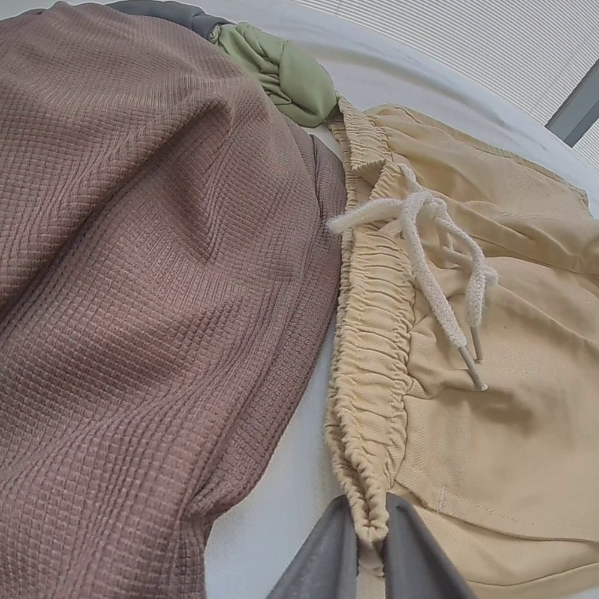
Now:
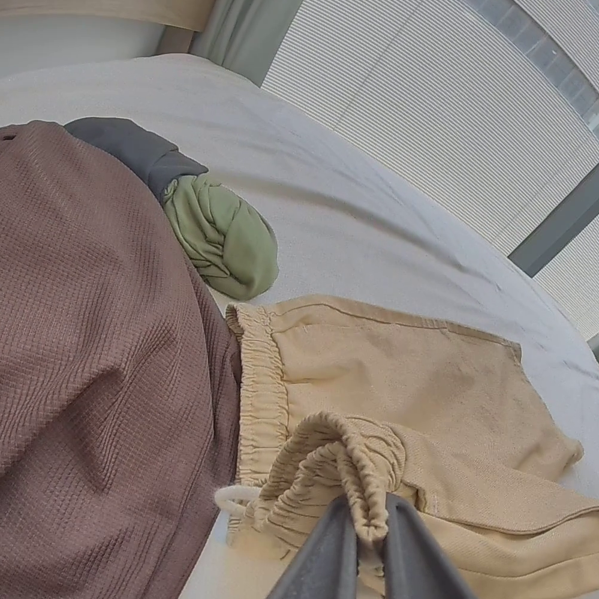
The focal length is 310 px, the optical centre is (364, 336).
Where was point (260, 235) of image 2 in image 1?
[313, 65]
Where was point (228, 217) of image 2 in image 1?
[278, 49]
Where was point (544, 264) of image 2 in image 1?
[579, 137]
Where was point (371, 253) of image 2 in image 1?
[416, 100]
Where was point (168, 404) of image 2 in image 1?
[271, 170]
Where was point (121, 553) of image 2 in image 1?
[236, 322]
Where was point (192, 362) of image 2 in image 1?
[285, 142]
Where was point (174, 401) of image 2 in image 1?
[276, 169]
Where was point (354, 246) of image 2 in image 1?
[398, 94]
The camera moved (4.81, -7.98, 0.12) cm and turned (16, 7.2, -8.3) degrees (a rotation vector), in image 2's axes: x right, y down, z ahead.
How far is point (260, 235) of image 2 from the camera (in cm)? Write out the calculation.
In image 1: (313, 65)
Lens distortion: too large to triangulate
Depth ≈ 25.0 cm
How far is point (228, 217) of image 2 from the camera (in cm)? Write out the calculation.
In image 1: (278, 49)
Lens distortion: too large to triangulate
Depth ≈ 23.2 cm
